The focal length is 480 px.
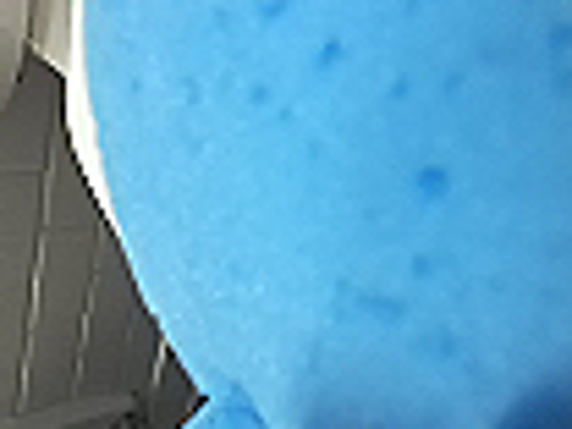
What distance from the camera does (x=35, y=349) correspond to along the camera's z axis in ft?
2.397

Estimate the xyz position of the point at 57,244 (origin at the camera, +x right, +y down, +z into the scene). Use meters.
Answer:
(-0.313, 0.042, 0.678)

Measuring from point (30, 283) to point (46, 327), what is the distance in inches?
3.50

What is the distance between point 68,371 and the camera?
31.27 inches

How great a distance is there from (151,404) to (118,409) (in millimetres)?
96

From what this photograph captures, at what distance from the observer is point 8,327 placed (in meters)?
0.684

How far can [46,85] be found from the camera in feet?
1.903

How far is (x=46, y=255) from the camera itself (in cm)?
67.5

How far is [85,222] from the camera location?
0.693m

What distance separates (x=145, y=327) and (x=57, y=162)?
359 mm

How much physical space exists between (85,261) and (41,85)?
26.4 cm

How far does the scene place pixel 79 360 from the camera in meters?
0.796

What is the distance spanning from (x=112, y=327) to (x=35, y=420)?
7.15 inches

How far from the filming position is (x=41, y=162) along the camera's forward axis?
0.612m

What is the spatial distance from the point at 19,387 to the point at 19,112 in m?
0.427

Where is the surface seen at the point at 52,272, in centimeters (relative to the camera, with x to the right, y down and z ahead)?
(-32.8, 8.1, 69.2)

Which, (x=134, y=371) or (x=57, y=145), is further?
(x=134, y=371)

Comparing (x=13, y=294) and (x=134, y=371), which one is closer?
(x=13, y=294)

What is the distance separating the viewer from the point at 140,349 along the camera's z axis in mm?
875

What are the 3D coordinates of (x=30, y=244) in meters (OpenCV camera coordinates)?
(-0.337, 0.040, 0.652)
